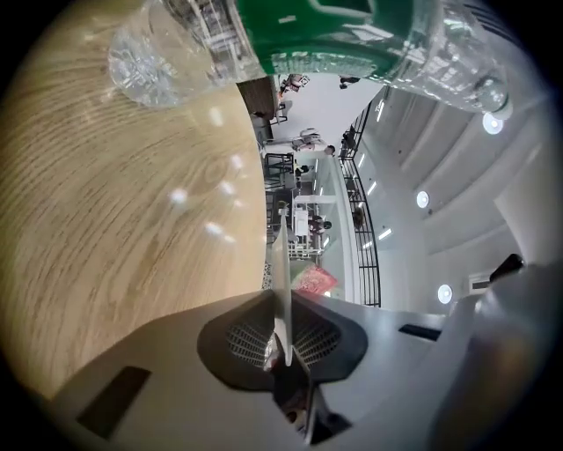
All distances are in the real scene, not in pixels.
[request] How far is point <290, 173> to point <309, 311>?
[reply] Around 10.4 feet.
[request] How far is point <401, 181> to point <373, 151>?
[reply] Around 6.0 feet.
[request] How far is point <295, 103> to point <287, 163>?
[reply] Around 4.6 feet.
